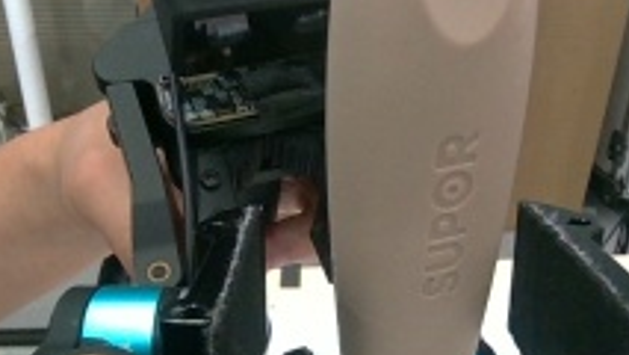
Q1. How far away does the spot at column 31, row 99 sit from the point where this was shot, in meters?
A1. 2.751 meters, roughly.

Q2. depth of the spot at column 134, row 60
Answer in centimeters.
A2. It's roughly 16.1 centimeters from the lens.

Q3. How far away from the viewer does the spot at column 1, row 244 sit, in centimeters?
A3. Somewhere near 28.2 centimeters.

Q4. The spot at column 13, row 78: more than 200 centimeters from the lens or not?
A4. yes

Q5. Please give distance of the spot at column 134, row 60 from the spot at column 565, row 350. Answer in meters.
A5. About 0.121 meters, straight-line.

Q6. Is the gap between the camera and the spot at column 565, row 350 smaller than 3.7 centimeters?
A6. no

